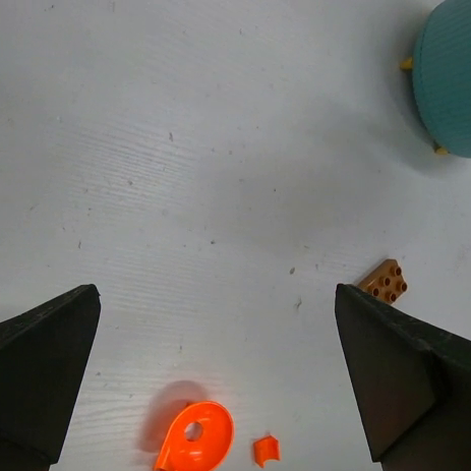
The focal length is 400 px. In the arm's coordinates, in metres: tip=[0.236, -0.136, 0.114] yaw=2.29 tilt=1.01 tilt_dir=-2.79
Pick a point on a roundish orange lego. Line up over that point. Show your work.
Roundish orange lego: at (197, 440)
Where the gripper would land: (133, 280)
Gap right in the image ≈ 0.040 m
Gap up in the image ≈ -0.105 m
Image right, in the arm's axes = (cos(yaw), sin(yaw)) = (cos(2.29), sin(2.29)) = (-0.659, 0.752)
Image up, in the arm's axes = (-sin(yaw), cos(yaw)) = (-0.752, -0.659)
Move = gap right * image right + gap up * image up = 0.040 * (-0.659, 0.752) + (-0.105) * (-0.752, -0.659) = (0.053, 0.099) m
Target = tip + move = (0.236, -0.136) + (0.053, 0.099) = (0.289, -0.037) m
Length of the move = sqrt(0.053^2 + 0.099^2) = 0.112 m
Already lined up (within 0.02 m)? 0.112 >= 0.02, so no
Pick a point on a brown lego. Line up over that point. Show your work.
Brown lego: at (385, 282)
Where the gripper would land: (133, 280)
Gap right in the image ≈ 0.215 m
Gap up in the image ≈ -0.009 m
Image right, in the arm's axes = (cos(yaw), sin(yaw)) = (cos(2.29), sin(2.29)) = (-0.659, 0.752)
Image up, in the arm's axes = (-sin(yaw), cos(yaw)) = (-0.752, -0.659)
Move = gap right * image right + gap up * image up = 0.215 * (-0.659, 0.752) + (-0.009) * (-0.752, -0.659) = (-0.135, 0.168) m
Target = tip + move = (0.236, -0.136) + (-0.135, 0.168) = (0.101, 0.032) m
Length of the move = sqrt((-0.135)^2 + 0.168^2) = 0.216 m
Already lined up (within 0.02 m)? 0.216 >= 0.02, so no
